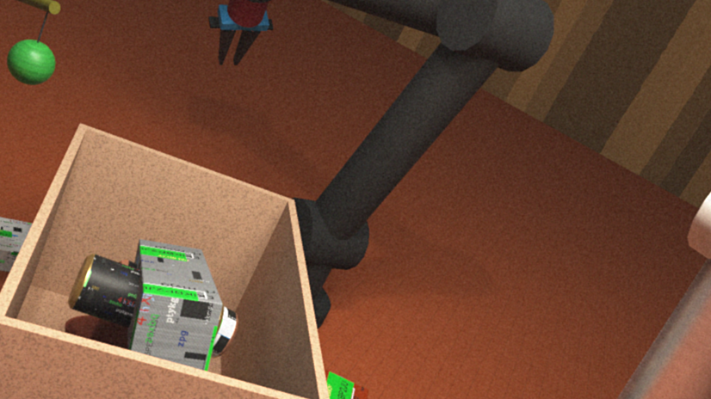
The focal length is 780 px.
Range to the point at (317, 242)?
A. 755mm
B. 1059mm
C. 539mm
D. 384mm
B
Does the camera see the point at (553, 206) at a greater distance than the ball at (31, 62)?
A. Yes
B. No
A
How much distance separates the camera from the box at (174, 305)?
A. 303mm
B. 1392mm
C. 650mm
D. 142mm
C
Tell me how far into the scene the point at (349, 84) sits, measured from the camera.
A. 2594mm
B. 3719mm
A
